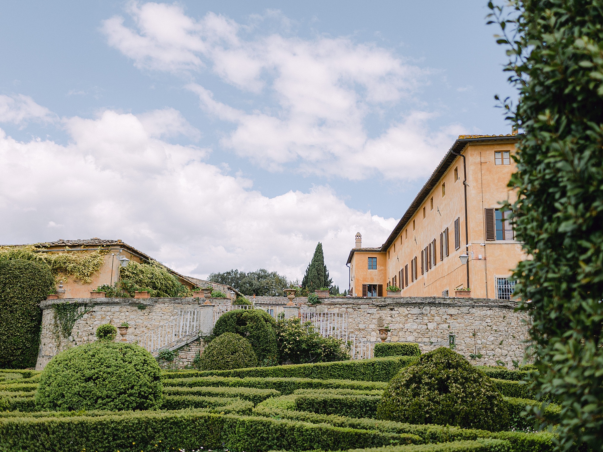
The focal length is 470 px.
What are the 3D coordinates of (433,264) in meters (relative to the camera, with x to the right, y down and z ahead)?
(7.25, 2.12, 25.94)

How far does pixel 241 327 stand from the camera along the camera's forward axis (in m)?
14.5

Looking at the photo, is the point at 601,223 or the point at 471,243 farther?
the point at 471,243

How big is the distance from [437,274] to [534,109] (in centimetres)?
2283

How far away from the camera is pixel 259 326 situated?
1450 cm

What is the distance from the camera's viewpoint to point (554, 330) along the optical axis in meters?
3.17

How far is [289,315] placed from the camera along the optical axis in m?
16.6

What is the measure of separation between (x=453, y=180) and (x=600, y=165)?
829 inches

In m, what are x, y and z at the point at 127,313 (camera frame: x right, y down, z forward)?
(-6.70, 3.38, 18.09)

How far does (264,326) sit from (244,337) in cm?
70

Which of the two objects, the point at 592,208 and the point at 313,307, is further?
the point at 313,307

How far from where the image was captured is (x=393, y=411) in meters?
6.51

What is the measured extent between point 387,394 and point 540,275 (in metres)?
4.13

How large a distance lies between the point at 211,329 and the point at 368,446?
11483mm

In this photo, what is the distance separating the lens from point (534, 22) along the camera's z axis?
3283 mm

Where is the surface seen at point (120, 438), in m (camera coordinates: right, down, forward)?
(-2.53, 2.98, 6.60)

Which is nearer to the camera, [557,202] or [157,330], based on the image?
[557,202]

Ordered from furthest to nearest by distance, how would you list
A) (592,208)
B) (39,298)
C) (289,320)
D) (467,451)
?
(39,298) → (289,320) → (467,451) → (592,208)

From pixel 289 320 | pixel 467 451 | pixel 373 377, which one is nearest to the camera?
pixel 467 451

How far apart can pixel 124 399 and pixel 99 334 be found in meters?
1.91

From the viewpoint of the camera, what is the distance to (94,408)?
7484 mm

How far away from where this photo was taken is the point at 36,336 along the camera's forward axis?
1925cm

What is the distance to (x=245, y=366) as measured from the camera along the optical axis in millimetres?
13203
